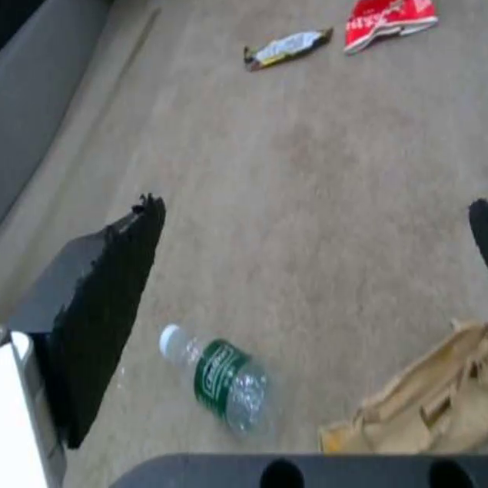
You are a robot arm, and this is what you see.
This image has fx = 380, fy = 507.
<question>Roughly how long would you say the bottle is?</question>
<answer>Approximately 16.7 centimetres</answer>
